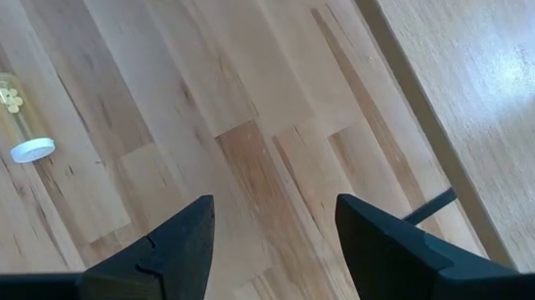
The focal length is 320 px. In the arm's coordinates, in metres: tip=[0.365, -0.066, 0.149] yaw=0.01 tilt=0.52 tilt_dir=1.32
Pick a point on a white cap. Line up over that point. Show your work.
White cap: at (36, 148)
Where the gripper would land: (235, 201)
Gap right in the picture ≈ -0.145 m
Gap up in the picture ≈ 0.036 m
Picture right, in the arm's axes = (cos(yaw), sin(yaw)) = (cos(0.01), sin(0.01)) = (1.000, 0.010)
Picture up, in the arm's axes = (-sin(yaw), cos(yaw)) = (-0.010, 1.000)
Move = gap right · picture right + gap up · picture up = -0.145 · (1.000, 0.010) + 0.036 · (-0.010, 1.000) = (-0.145, 0.035) m
Goal = tip + move = (0.365, -0.066) + (-0.145, 0.035) = (0.220, -0.031) m
Length of the move = √((-0.145)² + 0.035²) = 0.149 m
Lined up before the move (within 0.02 m)? 0.149 ≥ 0.02, so no
